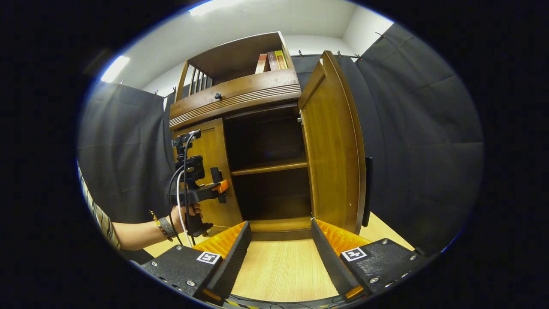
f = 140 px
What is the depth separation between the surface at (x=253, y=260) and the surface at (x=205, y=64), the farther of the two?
10 inches
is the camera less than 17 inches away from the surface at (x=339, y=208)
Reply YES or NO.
YES
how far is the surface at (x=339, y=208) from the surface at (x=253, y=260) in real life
17 inches
